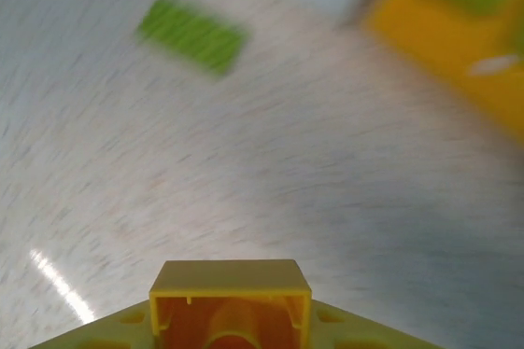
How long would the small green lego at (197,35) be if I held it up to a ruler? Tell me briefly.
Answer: Roughly 0.064 m.
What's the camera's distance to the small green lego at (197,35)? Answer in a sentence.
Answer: That's 0.228 m.
